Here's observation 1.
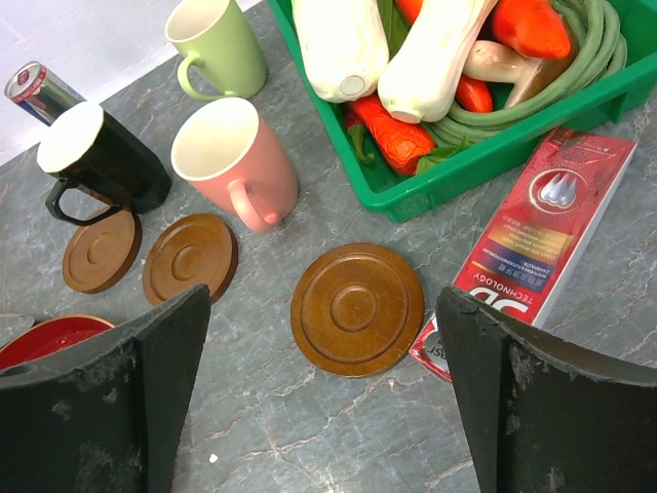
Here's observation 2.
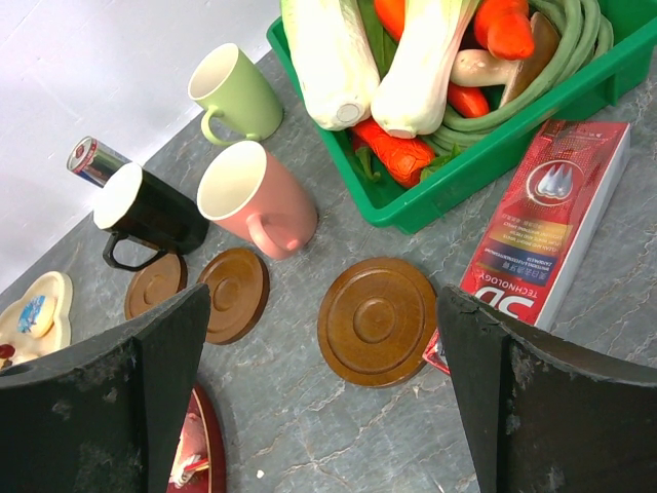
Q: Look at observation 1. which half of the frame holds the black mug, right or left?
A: left
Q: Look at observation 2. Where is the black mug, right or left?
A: left
